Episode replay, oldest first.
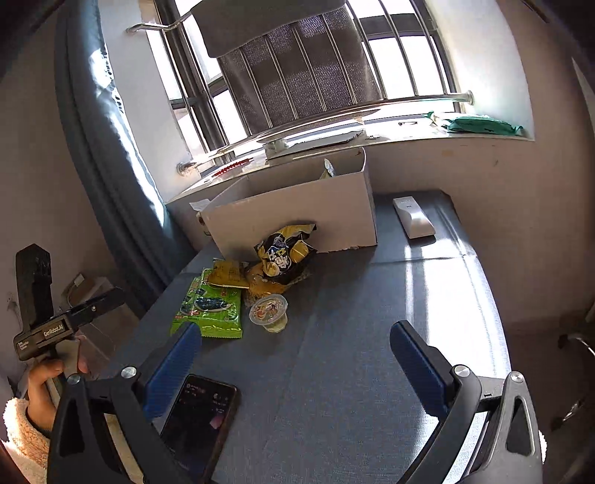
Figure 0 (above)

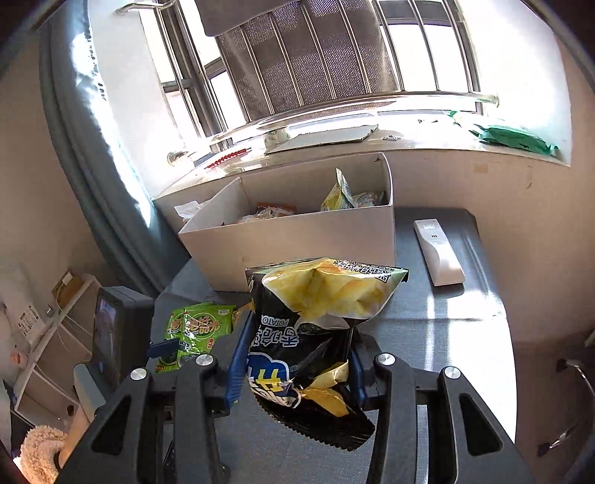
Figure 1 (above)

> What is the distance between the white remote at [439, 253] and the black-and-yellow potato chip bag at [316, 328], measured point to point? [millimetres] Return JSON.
{"value_mm": 244}
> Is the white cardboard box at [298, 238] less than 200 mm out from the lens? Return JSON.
{"value": false}
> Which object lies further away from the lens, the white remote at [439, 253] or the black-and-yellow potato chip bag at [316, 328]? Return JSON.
{"value": "white remote"}
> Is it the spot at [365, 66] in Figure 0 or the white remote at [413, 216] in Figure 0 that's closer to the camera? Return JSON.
{"value": "white remote at [413, 216] in Figure 0"}
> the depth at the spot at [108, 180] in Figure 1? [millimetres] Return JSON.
{"value_mm": 479}
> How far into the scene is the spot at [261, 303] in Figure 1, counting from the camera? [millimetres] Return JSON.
{"value_mm": 105}
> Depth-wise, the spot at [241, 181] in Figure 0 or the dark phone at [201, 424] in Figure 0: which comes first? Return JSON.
{"value": "dark phone at [201, 424] in Figure 0"}
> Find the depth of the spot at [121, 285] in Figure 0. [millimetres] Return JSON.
{"value_mm": 868}
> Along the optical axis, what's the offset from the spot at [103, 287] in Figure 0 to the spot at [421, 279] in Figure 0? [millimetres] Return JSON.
{"value_mm": -479}
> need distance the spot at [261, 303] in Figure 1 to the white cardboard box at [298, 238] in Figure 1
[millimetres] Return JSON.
{"value_mm": 153}
